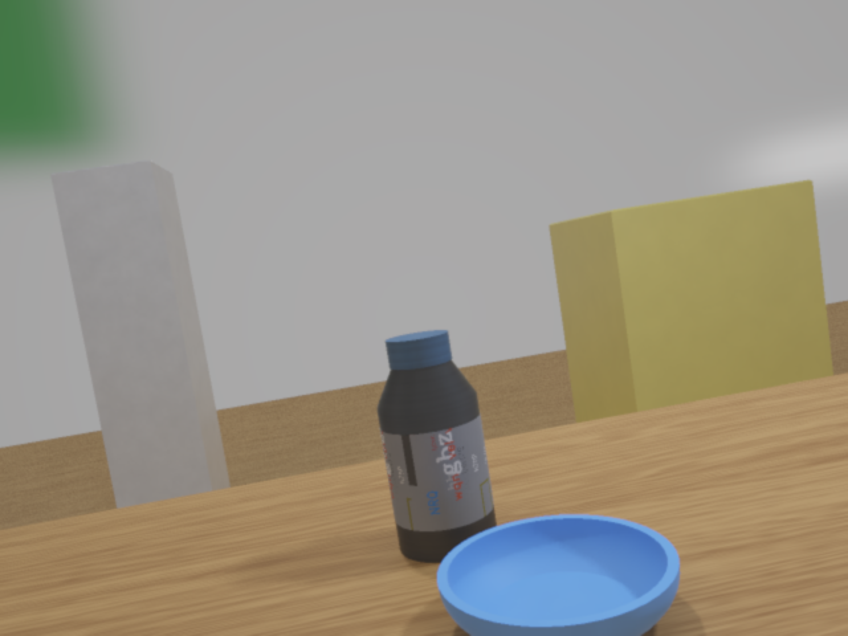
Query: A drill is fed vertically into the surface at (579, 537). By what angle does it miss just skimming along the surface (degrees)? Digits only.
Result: 24
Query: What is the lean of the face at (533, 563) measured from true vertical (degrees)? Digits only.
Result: 52
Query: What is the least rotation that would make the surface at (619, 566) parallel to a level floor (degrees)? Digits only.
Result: 39
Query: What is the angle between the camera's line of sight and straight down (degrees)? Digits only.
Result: 85
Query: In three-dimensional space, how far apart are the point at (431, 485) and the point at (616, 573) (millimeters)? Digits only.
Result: 86
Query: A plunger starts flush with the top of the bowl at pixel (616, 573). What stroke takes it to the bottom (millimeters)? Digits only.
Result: 17
